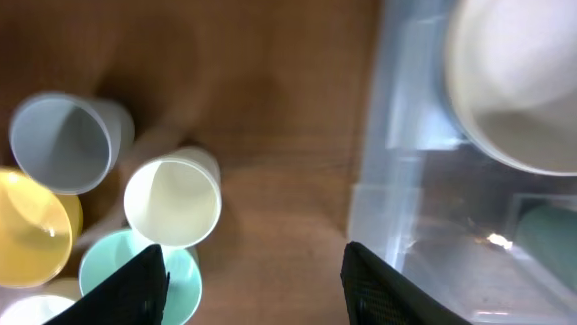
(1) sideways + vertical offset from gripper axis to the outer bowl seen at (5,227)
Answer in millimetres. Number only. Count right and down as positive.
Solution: (-271, 158)
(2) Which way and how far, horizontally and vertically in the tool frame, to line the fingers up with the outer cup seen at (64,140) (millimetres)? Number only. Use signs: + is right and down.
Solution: (-174, 51)
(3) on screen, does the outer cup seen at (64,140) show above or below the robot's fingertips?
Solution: above
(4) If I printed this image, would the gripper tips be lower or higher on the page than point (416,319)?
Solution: higher
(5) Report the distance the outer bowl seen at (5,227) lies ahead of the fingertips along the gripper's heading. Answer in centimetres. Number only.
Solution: 20.0
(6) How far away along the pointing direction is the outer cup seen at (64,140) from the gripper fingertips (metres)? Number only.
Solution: 0.193
